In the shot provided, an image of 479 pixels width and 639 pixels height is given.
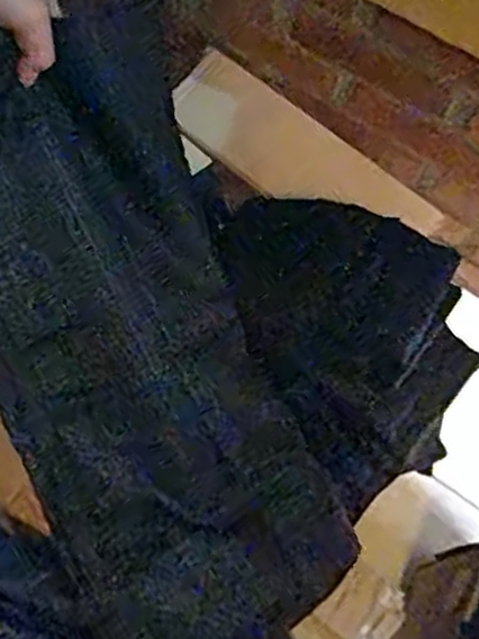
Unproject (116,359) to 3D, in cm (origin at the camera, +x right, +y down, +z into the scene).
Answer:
(-9.1, 2.9, 57.7)

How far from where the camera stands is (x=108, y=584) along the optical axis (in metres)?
0.577

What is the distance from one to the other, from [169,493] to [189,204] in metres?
0.216

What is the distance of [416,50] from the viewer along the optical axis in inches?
34.56

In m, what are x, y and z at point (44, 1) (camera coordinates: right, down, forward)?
(-0.122, -0.199, 0.457)

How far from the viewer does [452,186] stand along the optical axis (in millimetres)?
1024

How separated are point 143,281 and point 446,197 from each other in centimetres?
60.0

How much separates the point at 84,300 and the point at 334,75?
1.900 feet

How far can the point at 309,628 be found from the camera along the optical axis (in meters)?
0.661

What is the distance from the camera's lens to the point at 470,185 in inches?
39.49

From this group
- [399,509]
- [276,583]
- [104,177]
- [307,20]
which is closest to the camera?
[104,177]

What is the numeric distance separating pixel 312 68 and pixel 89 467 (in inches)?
25.24

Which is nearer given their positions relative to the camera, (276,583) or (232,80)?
(276,583)

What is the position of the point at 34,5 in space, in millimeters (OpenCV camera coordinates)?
(-128, -196, 453)

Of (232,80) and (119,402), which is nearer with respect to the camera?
(119,402)

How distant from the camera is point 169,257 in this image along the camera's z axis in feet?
1.924

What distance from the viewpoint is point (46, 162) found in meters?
0.525

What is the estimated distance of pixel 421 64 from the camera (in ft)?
2.931

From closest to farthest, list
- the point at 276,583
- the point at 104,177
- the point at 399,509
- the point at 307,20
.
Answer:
the point at 104,177
the point at 276,583
the point at 307,20
the point at 399,509

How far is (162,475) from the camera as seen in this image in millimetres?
597

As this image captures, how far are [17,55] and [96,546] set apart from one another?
34.8 cm

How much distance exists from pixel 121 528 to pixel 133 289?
17.1 cm

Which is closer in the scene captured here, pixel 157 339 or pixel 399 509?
pixel 157 339
